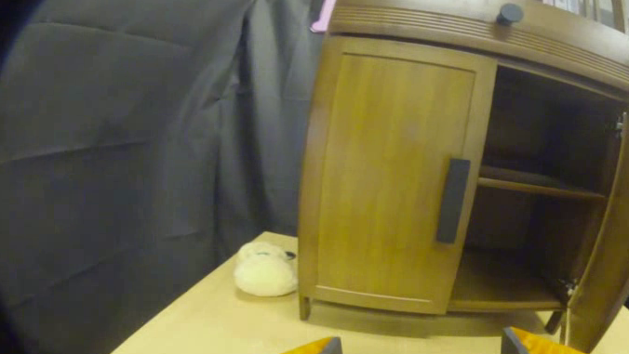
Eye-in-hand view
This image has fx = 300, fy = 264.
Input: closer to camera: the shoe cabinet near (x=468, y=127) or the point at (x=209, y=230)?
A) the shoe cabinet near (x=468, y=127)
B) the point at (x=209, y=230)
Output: A)
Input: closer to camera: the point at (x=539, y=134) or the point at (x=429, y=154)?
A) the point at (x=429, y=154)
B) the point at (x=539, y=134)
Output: A)
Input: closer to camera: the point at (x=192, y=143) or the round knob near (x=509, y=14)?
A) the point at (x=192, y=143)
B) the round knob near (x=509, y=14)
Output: B)
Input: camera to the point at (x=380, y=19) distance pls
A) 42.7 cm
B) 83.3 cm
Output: A)
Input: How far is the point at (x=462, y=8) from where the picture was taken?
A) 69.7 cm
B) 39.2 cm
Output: B)
